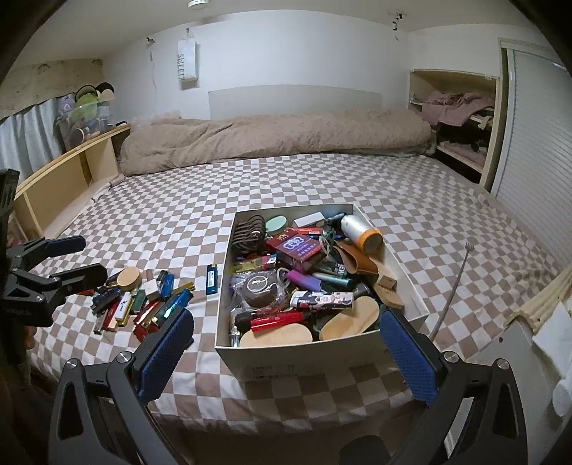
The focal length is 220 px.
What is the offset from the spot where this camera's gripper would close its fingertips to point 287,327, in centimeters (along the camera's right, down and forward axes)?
(-0.1, 6.4, 13.2)

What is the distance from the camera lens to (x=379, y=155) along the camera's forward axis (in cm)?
109.3

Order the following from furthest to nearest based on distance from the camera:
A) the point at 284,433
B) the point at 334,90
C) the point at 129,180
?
the point at 334,90 > the point at 129,180 > the point at 284,433

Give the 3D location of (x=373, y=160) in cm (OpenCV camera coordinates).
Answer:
(44.4, -44.7, 103.1)

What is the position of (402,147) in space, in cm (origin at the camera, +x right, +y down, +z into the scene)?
(65.5, -56.5, 105.2)

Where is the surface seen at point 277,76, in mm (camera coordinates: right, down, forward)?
(-69, -1060, 1076)

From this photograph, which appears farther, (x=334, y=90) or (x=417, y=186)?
(x=334, y=90)

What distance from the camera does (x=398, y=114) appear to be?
109.8 cm

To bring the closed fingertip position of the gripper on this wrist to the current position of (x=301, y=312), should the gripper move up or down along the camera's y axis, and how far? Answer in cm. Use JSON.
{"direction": "down", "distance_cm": 4.7}

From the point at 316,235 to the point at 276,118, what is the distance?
1007 mm

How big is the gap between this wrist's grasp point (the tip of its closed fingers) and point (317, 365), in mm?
181

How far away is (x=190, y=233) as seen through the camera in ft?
1.926

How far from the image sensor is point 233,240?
381 millimetres

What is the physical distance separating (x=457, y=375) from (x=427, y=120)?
153.9cm

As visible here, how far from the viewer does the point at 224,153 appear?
1074 millimetres

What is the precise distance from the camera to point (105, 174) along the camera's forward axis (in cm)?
96.2

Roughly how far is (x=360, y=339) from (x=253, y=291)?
15.1 cm

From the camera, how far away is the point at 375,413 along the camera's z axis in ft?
0.748

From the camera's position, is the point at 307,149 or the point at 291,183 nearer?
the point at 291,183

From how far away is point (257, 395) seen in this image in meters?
0.259

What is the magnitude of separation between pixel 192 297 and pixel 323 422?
0.334 metres

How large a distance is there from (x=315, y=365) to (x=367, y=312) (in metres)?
0.098

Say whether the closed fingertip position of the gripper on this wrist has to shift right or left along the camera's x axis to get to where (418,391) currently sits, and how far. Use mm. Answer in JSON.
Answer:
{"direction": "right", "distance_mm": 52}

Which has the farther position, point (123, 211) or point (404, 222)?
point (123, 211)

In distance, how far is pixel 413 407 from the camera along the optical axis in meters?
0.224

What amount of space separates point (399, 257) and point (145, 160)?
4.206 feet

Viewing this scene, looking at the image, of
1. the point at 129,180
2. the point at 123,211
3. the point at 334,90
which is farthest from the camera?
the point at 334,90
